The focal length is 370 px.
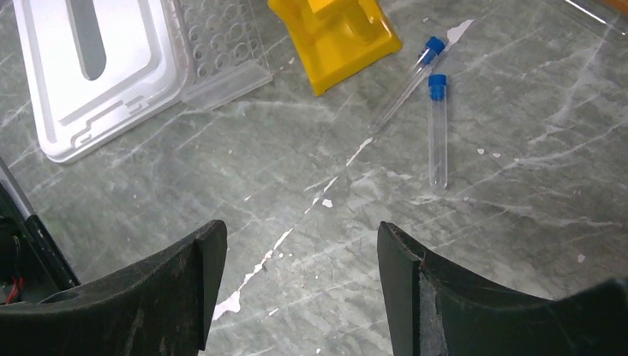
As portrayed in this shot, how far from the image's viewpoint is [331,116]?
30.9cm

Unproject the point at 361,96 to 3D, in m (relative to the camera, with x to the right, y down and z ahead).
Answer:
(0.039, -0.066, 0.301)

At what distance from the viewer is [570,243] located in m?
0.240

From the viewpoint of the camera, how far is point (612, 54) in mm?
241

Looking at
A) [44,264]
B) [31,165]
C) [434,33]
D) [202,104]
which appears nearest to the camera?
[434,33]

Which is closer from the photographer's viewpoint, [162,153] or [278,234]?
[278,234]

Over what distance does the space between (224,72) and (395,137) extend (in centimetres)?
16.8

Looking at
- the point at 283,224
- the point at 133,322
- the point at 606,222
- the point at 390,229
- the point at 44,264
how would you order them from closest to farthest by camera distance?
1. the point at 133,322
2. the point at 390,229
3. the point at 606,222
4. the point at 283,224
5. the point at 44,264

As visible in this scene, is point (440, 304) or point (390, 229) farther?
point (390, 229)

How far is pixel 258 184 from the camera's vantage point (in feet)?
1.078

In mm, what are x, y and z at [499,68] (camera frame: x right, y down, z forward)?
(133, -79, 266)

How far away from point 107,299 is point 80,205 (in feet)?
1.313

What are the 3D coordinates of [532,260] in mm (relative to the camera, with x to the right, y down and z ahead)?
(147, 55, 247)

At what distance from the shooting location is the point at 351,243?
0.963 feet

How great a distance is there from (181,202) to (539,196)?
30.1 cm

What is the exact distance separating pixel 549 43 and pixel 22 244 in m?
0.548

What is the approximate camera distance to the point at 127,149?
389 mm

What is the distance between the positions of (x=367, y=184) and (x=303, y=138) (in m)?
0.068

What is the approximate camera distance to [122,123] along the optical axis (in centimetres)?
38.3

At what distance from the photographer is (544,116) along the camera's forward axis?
25.3 cm

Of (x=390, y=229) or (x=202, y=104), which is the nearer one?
(x=390, y=229)

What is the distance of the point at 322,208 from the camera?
30.5cm

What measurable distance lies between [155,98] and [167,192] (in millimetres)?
93
